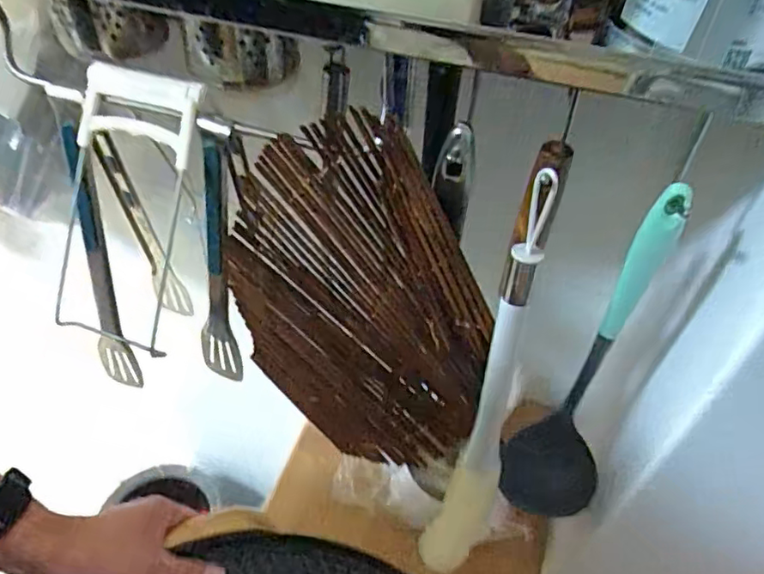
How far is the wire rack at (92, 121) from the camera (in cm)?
39.8
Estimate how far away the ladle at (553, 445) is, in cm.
41.1
